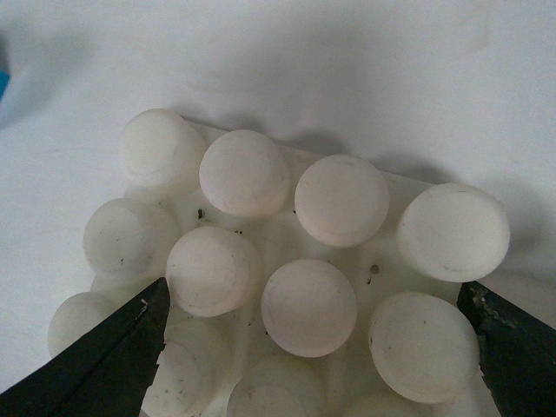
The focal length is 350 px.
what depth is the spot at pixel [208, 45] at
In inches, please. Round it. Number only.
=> 5
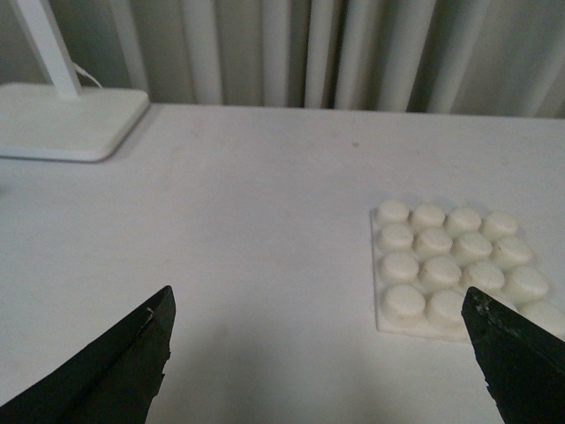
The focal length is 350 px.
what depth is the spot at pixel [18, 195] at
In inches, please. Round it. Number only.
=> 13
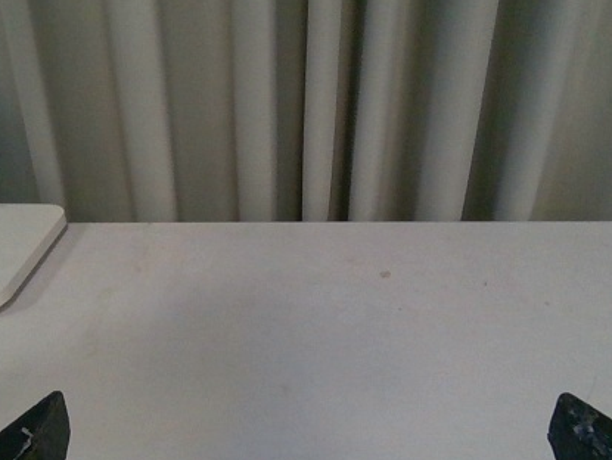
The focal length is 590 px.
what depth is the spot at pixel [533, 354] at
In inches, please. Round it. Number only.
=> 15
